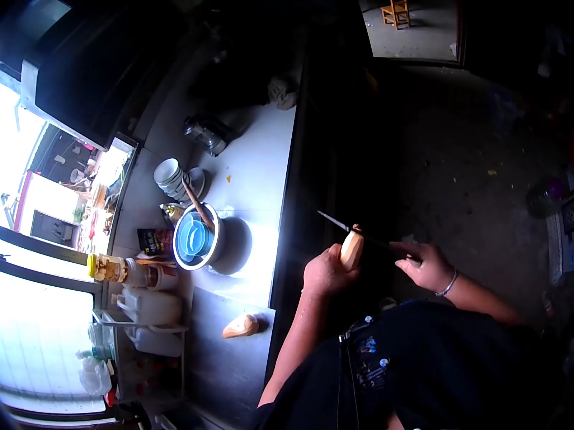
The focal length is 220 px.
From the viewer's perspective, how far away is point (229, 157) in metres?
0.950

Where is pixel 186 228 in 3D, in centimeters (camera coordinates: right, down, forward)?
(-37.1, 4.9, 75.6)

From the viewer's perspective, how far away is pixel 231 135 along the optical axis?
3.143ft

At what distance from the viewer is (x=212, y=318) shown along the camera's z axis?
74.8cm

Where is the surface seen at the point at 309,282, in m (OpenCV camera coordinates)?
(0.044, 0.130, 0.407)

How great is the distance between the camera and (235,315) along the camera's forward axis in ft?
2.336

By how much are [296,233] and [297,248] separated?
5.9cm

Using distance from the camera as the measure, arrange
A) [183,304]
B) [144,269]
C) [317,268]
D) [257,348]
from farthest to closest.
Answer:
[183,304]
[144,269]
[257,348]
[317,268]

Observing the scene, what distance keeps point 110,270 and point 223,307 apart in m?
0.455

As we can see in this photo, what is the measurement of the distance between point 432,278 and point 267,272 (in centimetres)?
53.5

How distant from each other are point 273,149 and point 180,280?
27.30 inches

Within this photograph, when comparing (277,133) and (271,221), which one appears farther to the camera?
(277,133)

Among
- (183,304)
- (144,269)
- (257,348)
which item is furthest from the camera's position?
(183,304)

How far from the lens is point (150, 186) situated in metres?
0.862

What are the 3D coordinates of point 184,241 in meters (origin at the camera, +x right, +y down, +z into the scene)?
(-0.383, 0.095, 0.758)

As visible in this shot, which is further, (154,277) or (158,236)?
(158,236)

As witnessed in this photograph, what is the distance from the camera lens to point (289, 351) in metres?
0.321

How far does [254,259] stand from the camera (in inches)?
33.88

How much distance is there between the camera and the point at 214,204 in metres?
0.904

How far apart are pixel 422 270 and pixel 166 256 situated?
0.949 meters

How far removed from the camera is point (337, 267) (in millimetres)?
403

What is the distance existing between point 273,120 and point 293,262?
607 mm

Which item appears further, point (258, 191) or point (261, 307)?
point (258, 191)
